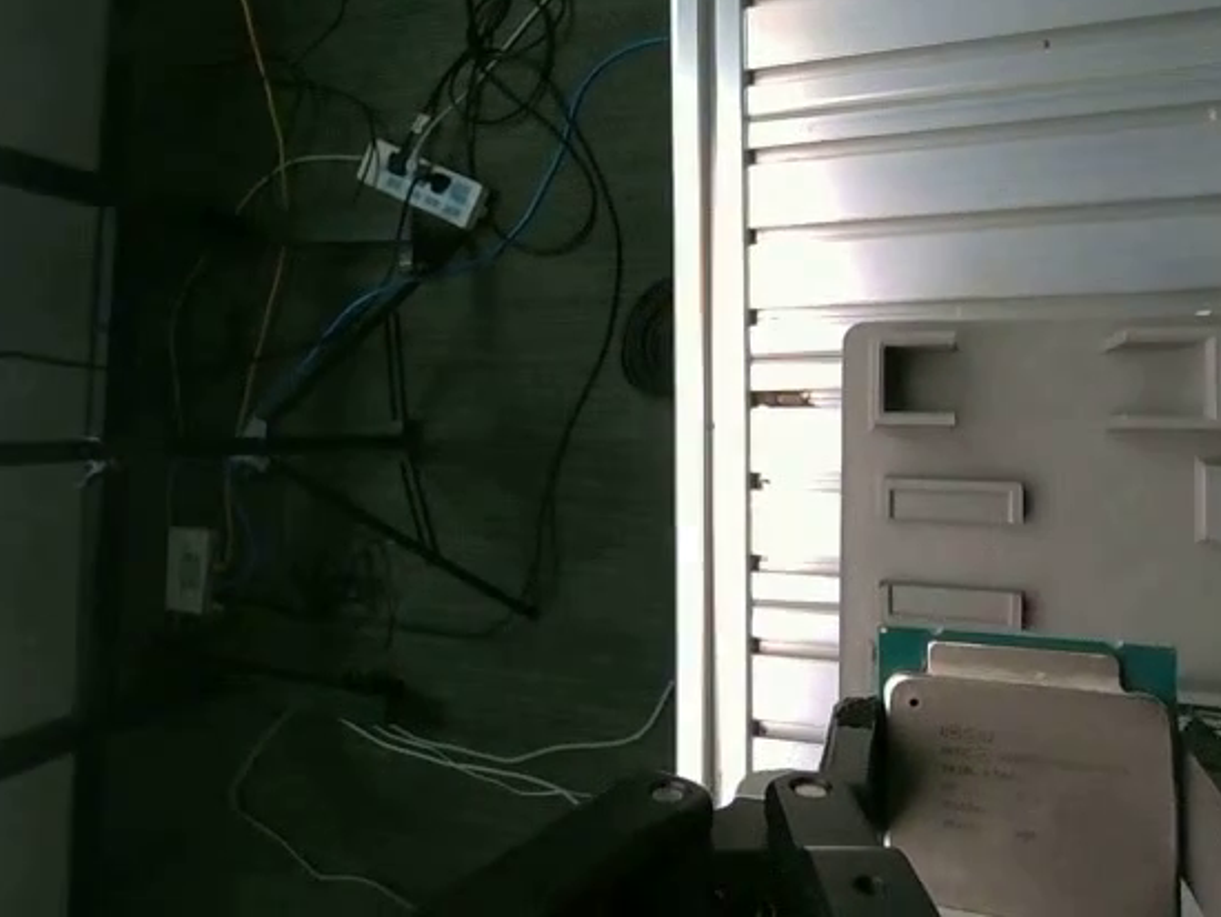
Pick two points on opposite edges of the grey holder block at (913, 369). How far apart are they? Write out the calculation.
Actual size ≈ 3.3 cm
Edge pixels: (913, 334), (913, 427)
Apparent size = 427 - 334 = 93 px
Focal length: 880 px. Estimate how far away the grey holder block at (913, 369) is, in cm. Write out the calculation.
Depth = focal length · actual size / apparent size = 880 · 3.3 / 93 = 31.2 cm
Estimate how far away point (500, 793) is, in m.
1.322
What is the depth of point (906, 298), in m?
0.393
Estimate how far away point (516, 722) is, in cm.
132.9
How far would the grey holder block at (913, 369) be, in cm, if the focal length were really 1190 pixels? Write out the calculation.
Depth = focal length · actual size / apparent size = 1190 · 3.3 / 93 = 42.2 cm
